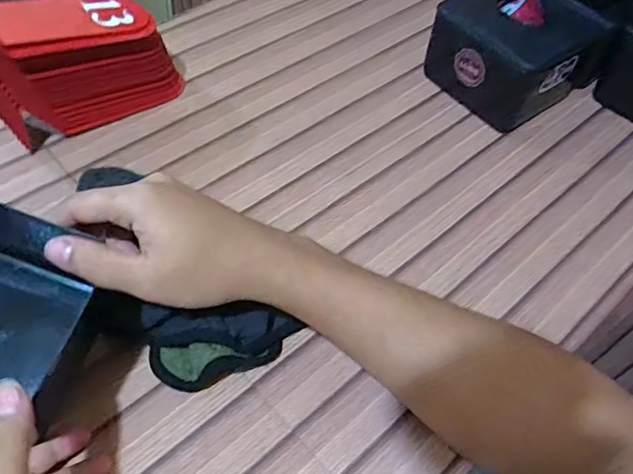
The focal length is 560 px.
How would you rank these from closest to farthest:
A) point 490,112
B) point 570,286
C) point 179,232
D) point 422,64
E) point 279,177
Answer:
point 179,232 → point 570,286 → point 279,177 → point 490,112 → point 422,64

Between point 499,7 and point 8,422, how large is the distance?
1.744 ft

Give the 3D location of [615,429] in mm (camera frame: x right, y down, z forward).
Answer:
(172, 110, 319)

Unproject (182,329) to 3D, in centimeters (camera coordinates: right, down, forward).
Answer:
(-9.1, 6.3, 38.3)

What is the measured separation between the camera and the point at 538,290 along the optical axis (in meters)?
0.452

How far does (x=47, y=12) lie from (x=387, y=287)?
14.24 inches

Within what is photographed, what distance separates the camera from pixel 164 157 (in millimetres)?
521

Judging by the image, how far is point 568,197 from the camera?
0.522 m

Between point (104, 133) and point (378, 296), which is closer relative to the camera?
point (378, 296)

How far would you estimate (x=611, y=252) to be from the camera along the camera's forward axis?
1.557ft

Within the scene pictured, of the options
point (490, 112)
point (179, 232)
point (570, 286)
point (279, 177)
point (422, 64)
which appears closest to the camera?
point (179, 232)

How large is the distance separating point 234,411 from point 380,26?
481mm

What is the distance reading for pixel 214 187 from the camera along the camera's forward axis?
507 mm

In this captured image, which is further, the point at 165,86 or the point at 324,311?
the point at 165,86

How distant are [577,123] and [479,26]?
16.0cm

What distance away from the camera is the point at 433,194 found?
1.641 ft

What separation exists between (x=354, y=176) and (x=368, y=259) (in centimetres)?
8.8

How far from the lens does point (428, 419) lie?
355mm

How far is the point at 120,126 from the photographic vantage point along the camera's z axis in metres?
0.535

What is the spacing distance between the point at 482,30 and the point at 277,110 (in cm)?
21.0

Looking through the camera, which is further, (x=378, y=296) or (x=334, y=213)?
(x=334, y=213)

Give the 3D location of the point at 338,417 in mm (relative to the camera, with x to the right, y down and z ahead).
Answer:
(15, 122, 377)

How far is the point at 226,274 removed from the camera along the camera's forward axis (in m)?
0.326
